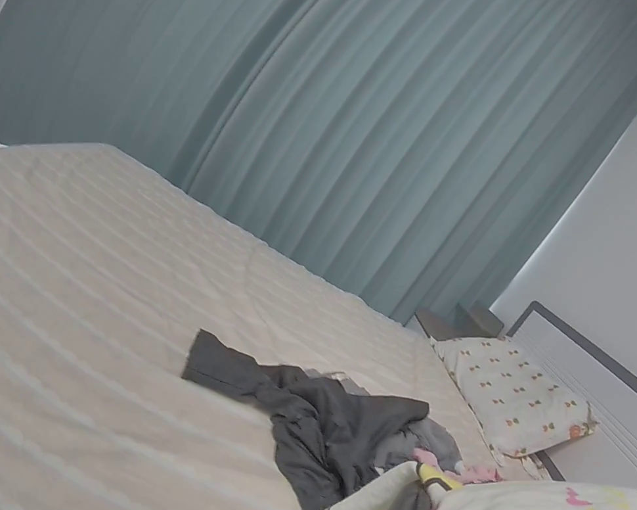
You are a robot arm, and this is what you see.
which farther the point at x=473, y=244 vs the point at x=226, y=252: point at x=473, y=244
which farther the point at x=604, y=405 vs the point at x=251, y=224: point at x=251, y=224
which farther the point at x=567, y=380 vs the point at x=387, y=202: point at x=387, y=202
range to the point at x=264, y=104 (metres): 1.5
estimated 3D distance, the point at x=473, y=244 to the point at x=226, y=252 (metres): 1.2
3D distance between the point at x=387, y=202 and the point at x=251, y=224 (metres): 0.7
Euclidean distance the point at x=604, y=405 to the point at x=567, y=380 (metres): 0.2
